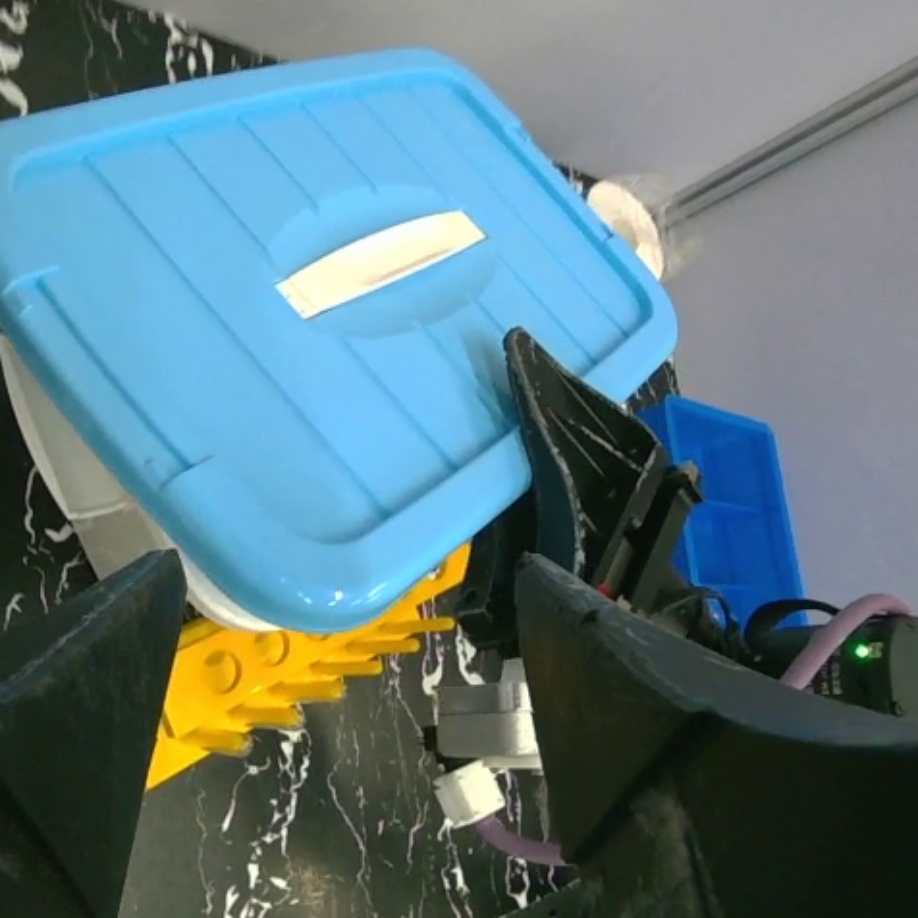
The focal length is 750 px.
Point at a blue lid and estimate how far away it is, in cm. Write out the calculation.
Pixel: (301, 409)
Endpoints: (136, 92), (503, 510)
Apparent size = √((503 - 136)² + (510 - 92)²) = 556 px
Real size ≈ 23.4 cm
Depth = focal length · real size / apparent size = 750 · 23.4 / 556 = 31.6 cm
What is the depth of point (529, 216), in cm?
42.9
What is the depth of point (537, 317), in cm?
38.3
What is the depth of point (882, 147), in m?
0.77
